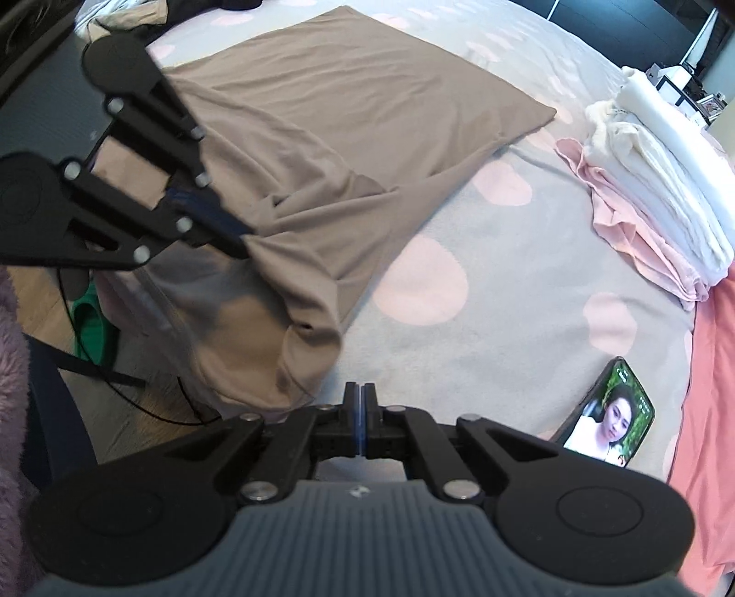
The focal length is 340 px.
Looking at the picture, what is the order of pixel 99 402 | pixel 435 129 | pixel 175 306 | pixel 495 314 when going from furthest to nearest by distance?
1. pixel 99 402
2. pixel 435 129
3. pixel 495 314
4. pixel 175 306

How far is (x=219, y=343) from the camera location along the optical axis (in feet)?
0.643

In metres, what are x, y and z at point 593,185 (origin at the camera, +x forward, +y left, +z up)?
(0.313, -0.268, 0.144)

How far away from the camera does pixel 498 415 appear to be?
0.206m

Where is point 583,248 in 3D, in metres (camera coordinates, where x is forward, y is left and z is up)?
(0.282, -0.216, 0.060)

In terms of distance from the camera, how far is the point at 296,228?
216 mm

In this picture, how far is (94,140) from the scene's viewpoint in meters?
0.101

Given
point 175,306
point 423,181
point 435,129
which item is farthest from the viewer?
point 435,129

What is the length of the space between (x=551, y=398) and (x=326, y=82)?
0.373 meters

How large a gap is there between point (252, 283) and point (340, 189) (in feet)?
0.320

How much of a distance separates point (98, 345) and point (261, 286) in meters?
0.651

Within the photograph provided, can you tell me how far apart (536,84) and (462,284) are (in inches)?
19.32

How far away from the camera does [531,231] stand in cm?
27.5

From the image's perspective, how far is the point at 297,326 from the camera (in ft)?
0.601

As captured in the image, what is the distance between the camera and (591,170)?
0.311 m

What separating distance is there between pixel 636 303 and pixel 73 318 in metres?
0.963

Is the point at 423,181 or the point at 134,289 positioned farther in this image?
the point at 423,181

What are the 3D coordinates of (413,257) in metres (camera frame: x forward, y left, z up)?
(0.242, -0.037, 0.037)

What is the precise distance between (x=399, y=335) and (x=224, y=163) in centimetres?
19.5

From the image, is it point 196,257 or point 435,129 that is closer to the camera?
point 196,257

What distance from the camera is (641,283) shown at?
0.284 meters

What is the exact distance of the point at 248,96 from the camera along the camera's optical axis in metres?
0.291

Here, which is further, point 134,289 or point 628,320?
point 628,320
